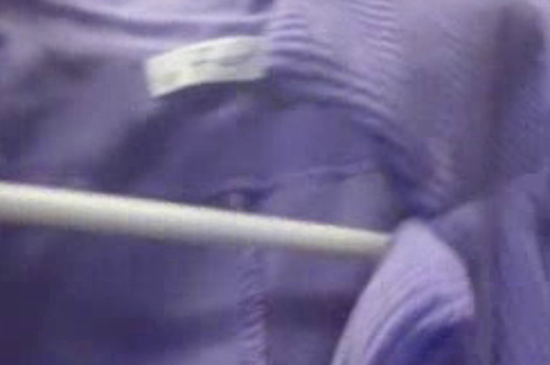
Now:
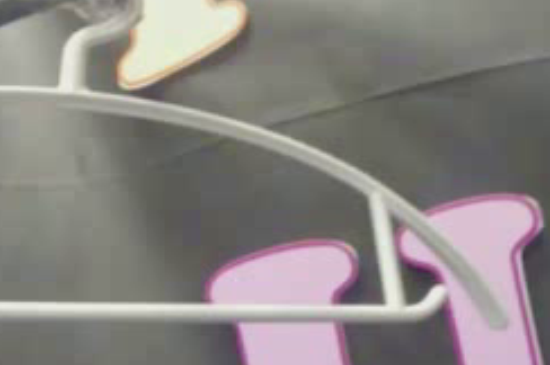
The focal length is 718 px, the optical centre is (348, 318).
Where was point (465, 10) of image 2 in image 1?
out of view
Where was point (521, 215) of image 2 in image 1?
out of view
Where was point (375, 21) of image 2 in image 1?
out of view
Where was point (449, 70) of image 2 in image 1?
out of view
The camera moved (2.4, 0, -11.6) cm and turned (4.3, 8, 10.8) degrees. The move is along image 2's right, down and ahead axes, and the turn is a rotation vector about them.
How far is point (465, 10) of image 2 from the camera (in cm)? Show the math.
Match in image 1: out of view, so can't triangulate
Estimated depth ≈ 63.4 cm
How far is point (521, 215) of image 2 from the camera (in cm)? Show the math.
Match in image 1: out of view, so can't triangulate
Estimated depth ≈ 58.0 cm
